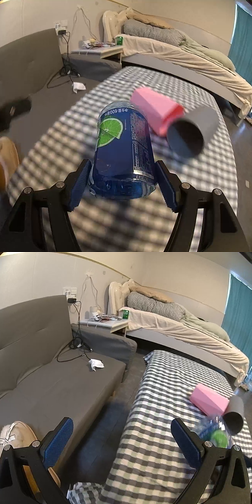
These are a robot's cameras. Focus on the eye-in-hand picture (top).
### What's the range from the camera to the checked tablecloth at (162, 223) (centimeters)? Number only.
10.8

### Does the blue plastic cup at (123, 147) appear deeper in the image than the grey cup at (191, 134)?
no

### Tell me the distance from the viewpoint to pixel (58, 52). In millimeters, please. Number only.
705

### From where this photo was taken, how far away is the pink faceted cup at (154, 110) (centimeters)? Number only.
18.7

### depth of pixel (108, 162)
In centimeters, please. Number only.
9.4

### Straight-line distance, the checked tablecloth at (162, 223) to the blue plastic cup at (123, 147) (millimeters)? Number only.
114

